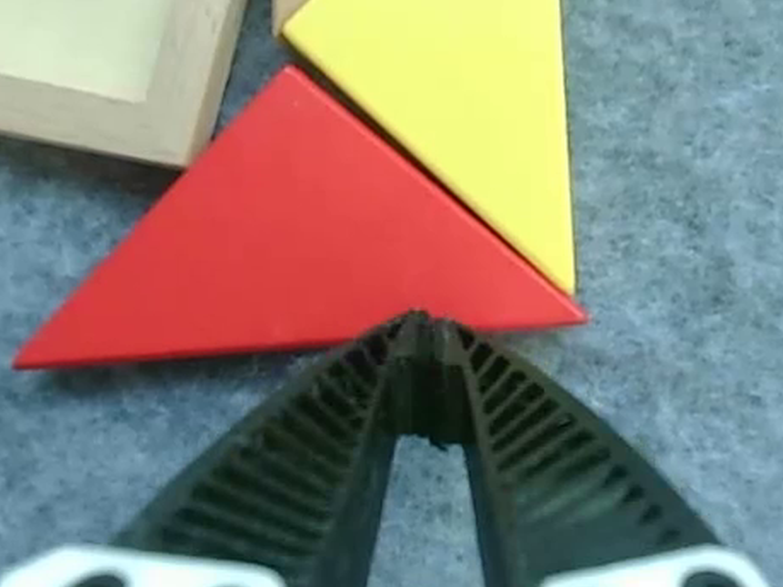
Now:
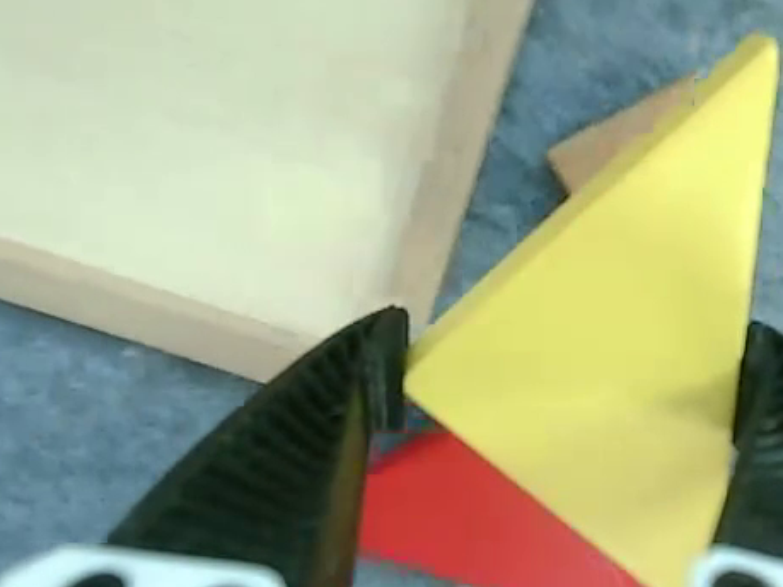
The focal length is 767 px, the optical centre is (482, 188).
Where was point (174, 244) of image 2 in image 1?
out of view
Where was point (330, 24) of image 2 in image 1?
out of view
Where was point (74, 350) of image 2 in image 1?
out of view
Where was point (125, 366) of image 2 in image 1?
out of view
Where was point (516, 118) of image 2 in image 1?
out of view
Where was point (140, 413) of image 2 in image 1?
out of view
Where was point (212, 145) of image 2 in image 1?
out of view
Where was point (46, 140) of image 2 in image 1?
out of view
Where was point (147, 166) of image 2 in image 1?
out of view
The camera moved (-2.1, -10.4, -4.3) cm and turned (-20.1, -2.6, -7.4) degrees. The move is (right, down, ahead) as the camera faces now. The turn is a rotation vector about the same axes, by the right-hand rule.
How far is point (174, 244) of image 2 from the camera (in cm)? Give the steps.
Match in image 1: out of view, so can't triangulate
Depth ≈ 16.4 cm
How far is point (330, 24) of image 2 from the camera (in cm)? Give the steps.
Match in image 1: out of view, so can't triangulate
Depth ≈ 15.4 cm
